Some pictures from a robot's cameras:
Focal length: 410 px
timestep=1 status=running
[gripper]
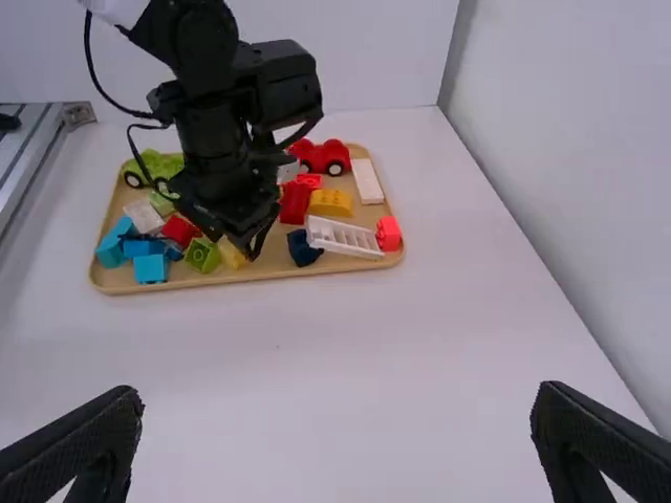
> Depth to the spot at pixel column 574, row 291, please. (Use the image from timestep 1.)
20.2 in
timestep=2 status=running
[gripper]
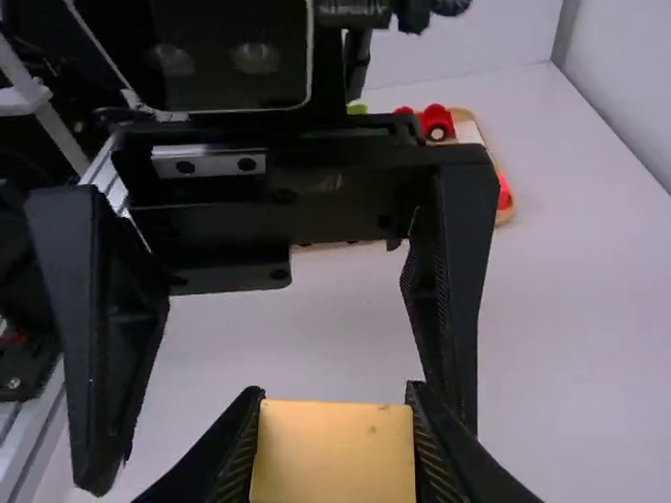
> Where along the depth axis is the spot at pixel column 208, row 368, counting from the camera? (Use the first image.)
16.2 in
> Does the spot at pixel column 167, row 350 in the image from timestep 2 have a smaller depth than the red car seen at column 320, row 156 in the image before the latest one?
yes
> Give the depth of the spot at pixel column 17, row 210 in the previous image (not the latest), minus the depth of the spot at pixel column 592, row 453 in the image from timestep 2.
8.8 in
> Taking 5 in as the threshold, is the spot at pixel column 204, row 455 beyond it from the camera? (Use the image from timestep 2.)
no
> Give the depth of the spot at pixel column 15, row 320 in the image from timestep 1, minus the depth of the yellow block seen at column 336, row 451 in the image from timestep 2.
14.0 in
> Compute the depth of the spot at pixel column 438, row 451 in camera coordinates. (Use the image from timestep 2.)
2.6 in
